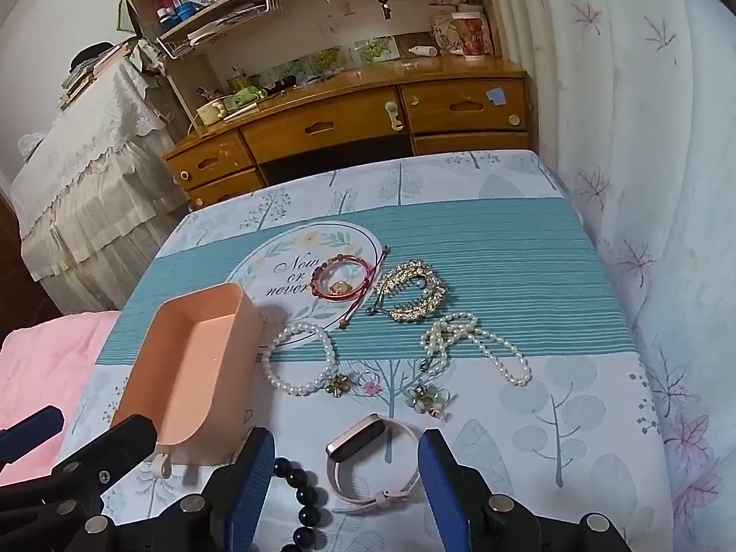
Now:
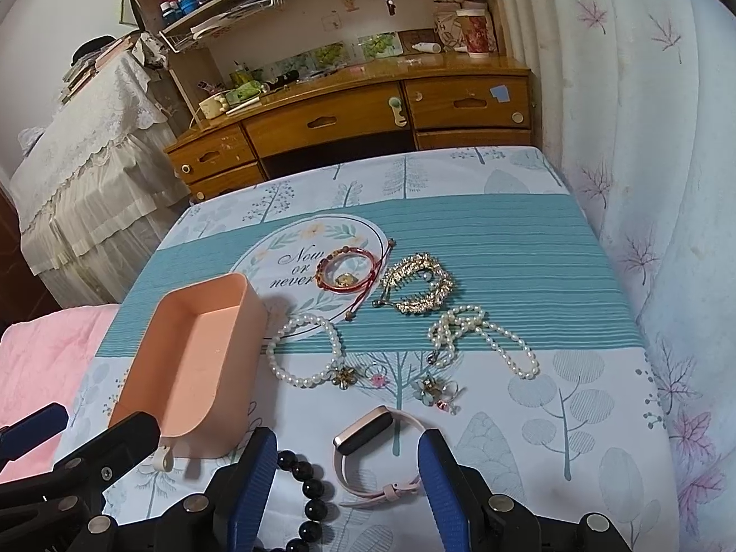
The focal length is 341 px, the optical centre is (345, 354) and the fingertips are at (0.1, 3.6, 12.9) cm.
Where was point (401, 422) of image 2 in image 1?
[393, 429]
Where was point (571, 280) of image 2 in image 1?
[565, 285]
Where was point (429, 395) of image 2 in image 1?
[420, 402]
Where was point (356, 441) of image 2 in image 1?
[348, 449]
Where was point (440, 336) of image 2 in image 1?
[432, 343]
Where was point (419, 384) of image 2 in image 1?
[410, 392]
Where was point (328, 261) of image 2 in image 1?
[322, 269]
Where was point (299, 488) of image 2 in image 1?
[293, 495]
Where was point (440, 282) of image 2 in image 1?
[433, 290]
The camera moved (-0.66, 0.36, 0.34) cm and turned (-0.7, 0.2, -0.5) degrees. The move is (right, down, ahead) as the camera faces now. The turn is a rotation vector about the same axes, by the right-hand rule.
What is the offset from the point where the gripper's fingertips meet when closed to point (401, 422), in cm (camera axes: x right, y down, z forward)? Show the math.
In image 1: (393, 429)
Lens distortion: small
With the camera's turn undone = (393, 429) rotated by (0.7, -0.2, 0.5) degrees = (391, 425)
Shift in x = 391 - 401 = -10 px
Pixels from centre = 391 - 345 = 46 px
Depth = (focal length * move right - pixels from centre * move ahead) / shift = (341 * (-0.66) - 46 * 0.34) / (-10) = (-225.06 - 15.64) / (-10) = -240.7 / (-10) = 24.1 cm
Right of the camera = (x - centre x) * depth / focal length = (401 - 345) * 24.1 / 341 = 4.0 cm
Down from the camera = (y - centre y) * depth / focal length = (422 - 354) * 24.1 / 341 = 4.8 cm
From the fingertips = (right, down, depth) - fingertips = (4.0, 4.8, 24.1) - (0.1, 3.6, 12.9) = (3.9, 1.2, 11.2) cm
Between the fingers? no
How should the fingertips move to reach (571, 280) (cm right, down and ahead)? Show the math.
In image 1: (565, 285)
Lens distortion: too large to triangulate
Estimated depth ≈ 25.7 cm
Right of the camera ≈ 20.6 cm
Down from the camera ≈ -6.8 cm
From the fingertips = (right, down, depth) - fingertips = (20.6, -6.8, 25.7) - (0.1, 3.6, 12.9) = (20.5, -10.4, 12.8) cm
Between the fingers? no
